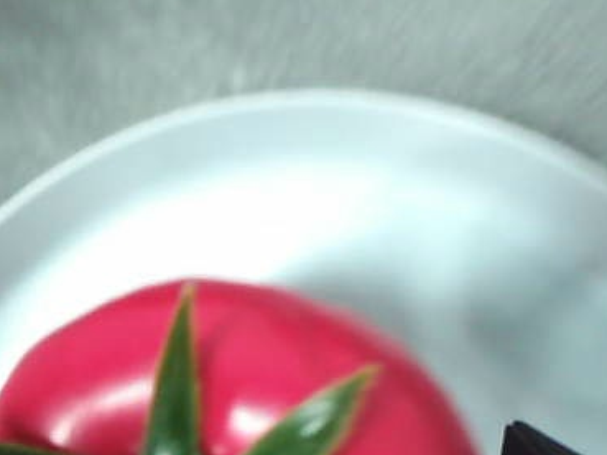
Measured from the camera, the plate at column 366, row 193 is 6.2 inches away.
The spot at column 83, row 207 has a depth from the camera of 6.1 inches.
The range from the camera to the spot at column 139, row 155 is 6.0 inches.
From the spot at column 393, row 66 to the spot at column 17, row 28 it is 3.6 inches.
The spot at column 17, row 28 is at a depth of 7.1 inches.
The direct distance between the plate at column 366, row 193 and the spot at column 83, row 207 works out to 2.4 inches.
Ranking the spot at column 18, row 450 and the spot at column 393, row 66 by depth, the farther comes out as the spot at column 393, row 66.
